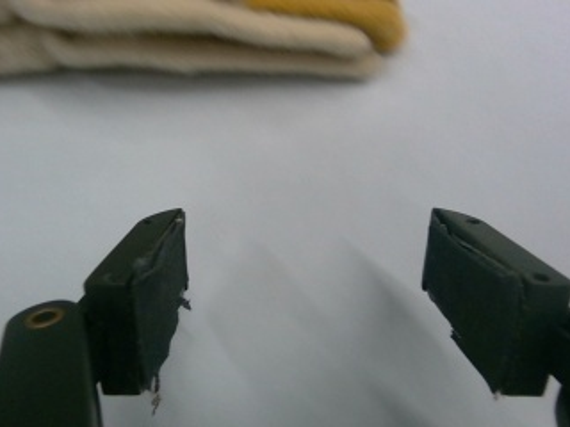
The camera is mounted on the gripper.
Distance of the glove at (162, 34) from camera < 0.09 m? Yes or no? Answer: No
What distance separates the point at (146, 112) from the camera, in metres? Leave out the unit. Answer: 0.155
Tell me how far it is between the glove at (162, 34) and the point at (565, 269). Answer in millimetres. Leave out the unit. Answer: 162
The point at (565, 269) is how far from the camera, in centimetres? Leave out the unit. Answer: 12.5
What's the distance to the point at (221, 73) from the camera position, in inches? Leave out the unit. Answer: 6.6
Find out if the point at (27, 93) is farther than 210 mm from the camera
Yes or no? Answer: No
